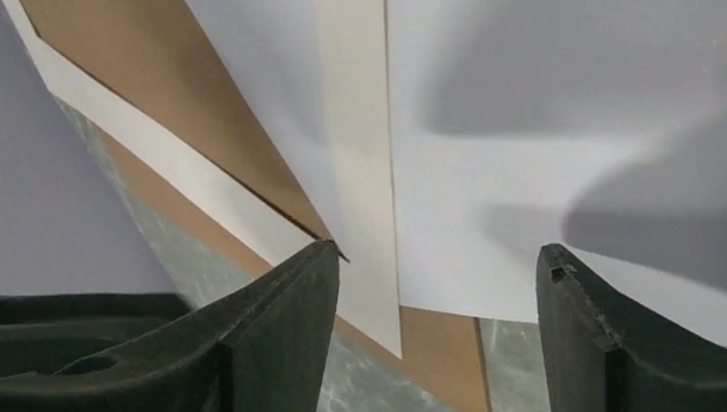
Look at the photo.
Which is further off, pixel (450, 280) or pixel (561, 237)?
pixel (450, 280)
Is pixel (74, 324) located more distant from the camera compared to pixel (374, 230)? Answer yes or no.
no
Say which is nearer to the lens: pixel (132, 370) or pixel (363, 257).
pixel (132, 370)
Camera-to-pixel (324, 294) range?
approx. 5.4 in
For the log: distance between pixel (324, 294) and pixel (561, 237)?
approx. 2.5 in
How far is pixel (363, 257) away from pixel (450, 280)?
approx. 1.9 in
